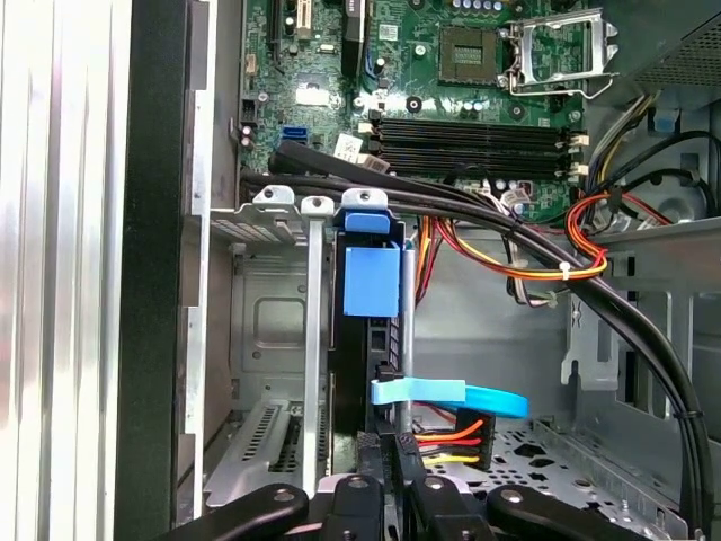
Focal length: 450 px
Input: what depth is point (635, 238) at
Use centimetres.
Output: around 26.2 cm
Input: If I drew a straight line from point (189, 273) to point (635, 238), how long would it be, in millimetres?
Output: around 248 mm
